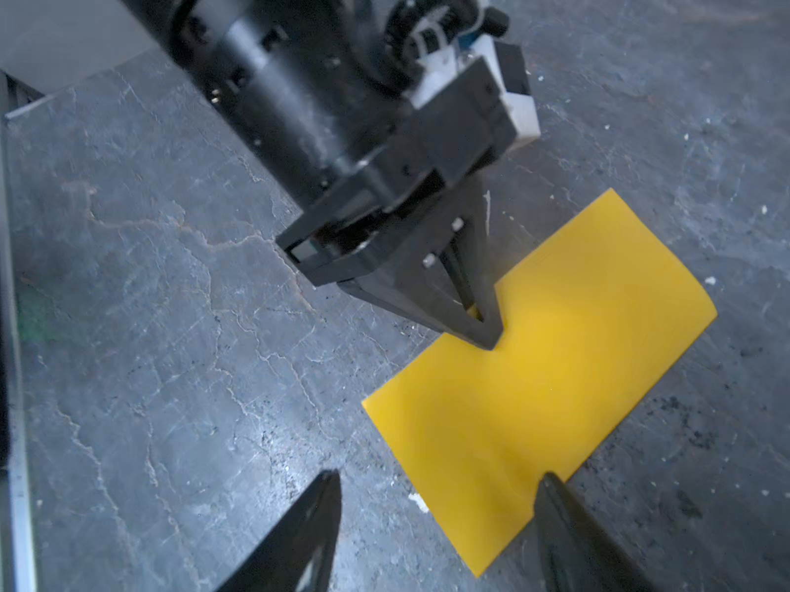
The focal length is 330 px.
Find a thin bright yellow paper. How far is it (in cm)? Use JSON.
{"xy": [482, 420], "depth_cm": 17.7}
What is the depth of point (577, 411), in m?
0.182
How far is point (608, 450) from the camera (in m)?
0.180
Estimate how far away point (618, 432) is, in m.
0.183
